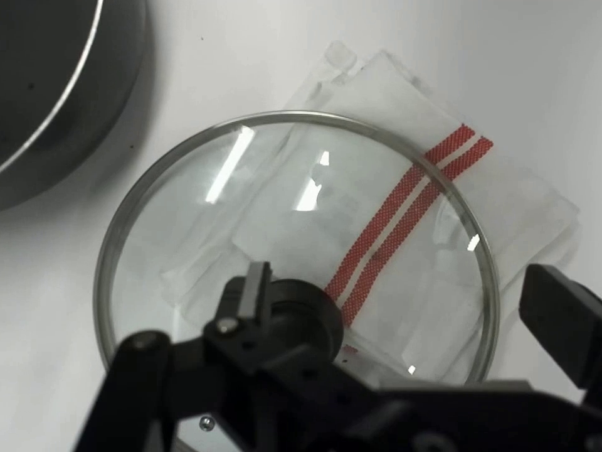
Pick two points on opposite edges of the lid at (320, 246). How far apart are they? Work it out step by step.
Real span ≈ 23.3 cm
Opposite edges: (108, 228), (491, 261)
Span in the image = √((491 - 108)² + (261 - 228)²) = 384 px
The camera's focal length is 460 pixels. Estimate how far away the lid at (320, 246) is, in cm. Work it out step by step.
Distance = focal length × real span / span in the image = 460 × 23.3 / 384 = 27.9 cm
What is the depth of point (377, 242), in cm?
27.1
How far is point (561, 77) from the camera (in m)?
0.300
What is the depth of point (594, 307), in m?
0.129
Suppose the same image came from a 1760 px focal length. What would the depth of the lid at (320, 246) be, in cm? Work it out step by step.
Distance = focal length × real span / span in the image = 1760 × 23.3 / 384 = 106.8 cm
